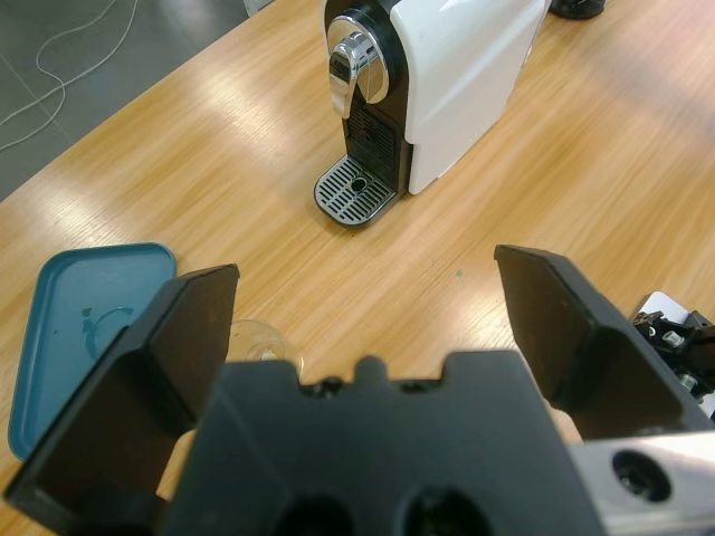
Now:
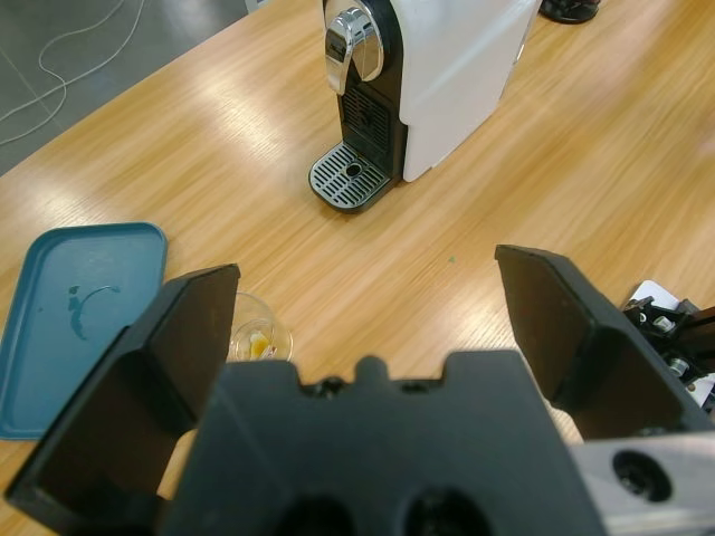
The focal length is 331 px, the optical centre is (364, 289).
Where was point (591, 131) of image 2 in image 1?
[600, 134]
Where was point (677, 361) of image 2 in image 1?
[686, 376]
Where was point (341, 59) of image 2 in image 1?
[345, 80]
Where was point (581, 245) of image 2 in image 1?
[590, 255]
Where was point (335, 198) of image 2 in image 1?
[341, 214]
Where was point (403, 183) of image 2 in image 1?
[409, 196]
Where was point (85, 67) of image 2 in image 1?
[83, 67]
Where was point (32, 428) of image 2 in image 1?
hidden
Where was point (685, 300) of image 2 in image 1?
[694, 312]
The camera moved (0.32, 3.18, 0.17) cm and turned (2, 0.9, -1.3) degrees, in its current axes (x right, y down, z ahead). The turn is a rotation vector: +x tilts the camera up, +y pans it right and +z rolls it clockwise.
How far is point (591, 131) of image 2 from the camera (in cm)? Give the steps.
In image 1: (600, 134)
Lens distortion: small
Corrected for the turn = (600, 134) rotated by (-2, -0.9, 1.3) degrees = (592, 155)
Disparity in y = 155 - 131 = 24 px
Pixels from centre = 155 - 289 = -134 px
Depth = (focal length × move down - pixels from centre × move ahead) / disparity = (331 × 3.18 - (-134) × 0.17) / 24 = (1052.58 - (-22.78)) / 24 = 1075.36 / 24 = 44.8 cm
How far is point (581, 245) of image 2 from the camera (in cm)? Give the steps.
In image 1: (590, 255)
Lens distortion: small
Corrected for the turn = (590, 255) rotated by (-2, -0.9, 1.3) degrees = (582, 272)
Disparity in y = 272 - 245 = 27 px
Pixels from centre = 272 - 289 = -17 px
Depth = (focal length × move down - pixels from centre × move ahead) / disparity = (331 × 3.18 - (-17) × 0.17) / 27 = (1052.58 - (-2.89)) / 27 = 1055.47 / 27 = 39.1 cm
